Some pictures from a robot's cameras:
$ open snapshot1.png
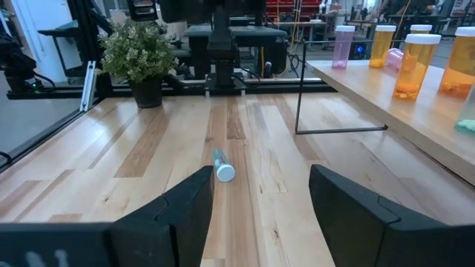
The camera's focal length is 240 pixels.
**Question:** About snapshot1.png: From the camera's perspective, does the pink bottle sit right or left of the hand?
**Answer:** right

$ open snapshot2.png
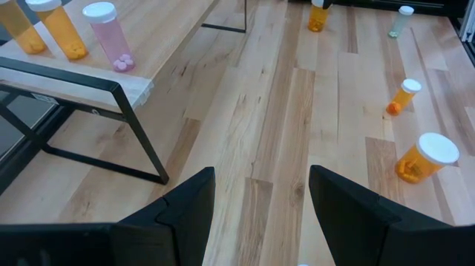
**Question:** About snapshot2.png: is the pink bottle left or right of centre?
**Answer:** left

